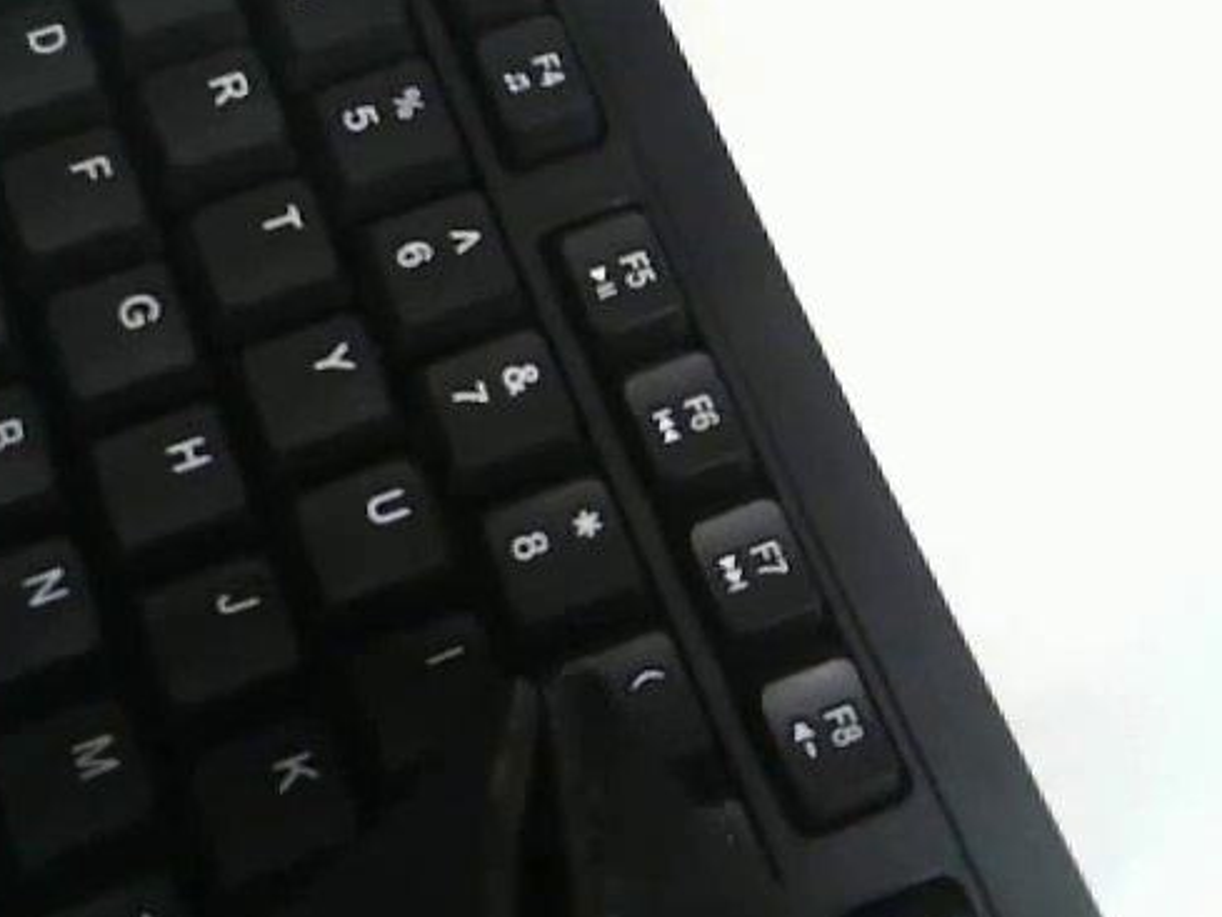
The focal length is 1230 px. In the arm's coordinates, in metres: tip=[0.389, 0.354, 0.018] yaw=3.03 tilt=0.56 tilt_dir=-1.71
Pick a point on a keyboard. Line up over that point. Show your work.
Keyboard: at (278, 348)
Where the gripper would land: (535, 825)
Offset right in the picture ≈ -0.030 m
Offset up in the picture ≈ 0.052 m
Picture right, in the arm's axes = (cos(yaw), sin(yaw)) = (cos(3.03), sin(3.03)) = (-0.994, 0.111)
Picture up, in the arm's axes = (-sin(yaw), cos(yaw)) = (-0.111, -0.994)
Move = offset right · picture right + offset up · picture up = -0.030 · (-0.994, 0.111) + 0.052 · (-0.111, -0.994) = (0.024, -0.055) m
New position = tip + move = (0.389, 0.354) + (0.024, -0.055) = (0.413, 0.299) m
Distance to move = √(0.024² + (-0.055)²) = 0.060 m
Lined up before the move (within 0.02 m)? 0.060 ≥ 0.02, so no
